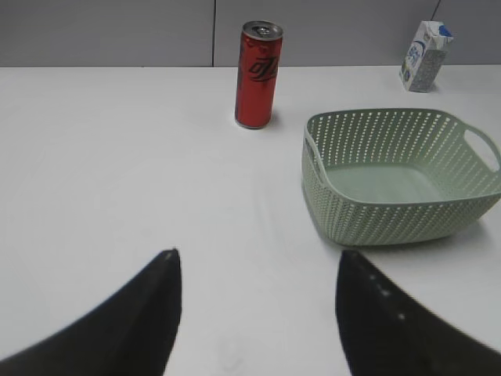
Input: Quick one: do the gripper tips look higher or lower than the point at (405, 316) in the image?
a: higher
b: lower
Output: a
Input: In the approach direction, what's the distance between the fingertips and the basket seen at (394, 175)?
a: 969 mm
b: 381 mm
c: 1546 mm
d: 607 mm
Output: b
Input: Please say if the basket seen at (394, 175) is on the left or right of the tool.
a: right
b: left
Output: a
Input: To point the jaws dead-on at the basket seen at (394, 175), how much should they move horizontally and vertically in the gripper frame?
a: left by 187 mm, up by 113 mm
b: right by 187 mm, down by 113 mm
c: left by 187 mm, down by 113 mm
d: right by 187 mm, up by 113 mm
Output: b
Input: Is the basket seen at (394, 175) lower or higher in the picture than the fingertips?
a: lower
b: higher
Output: b
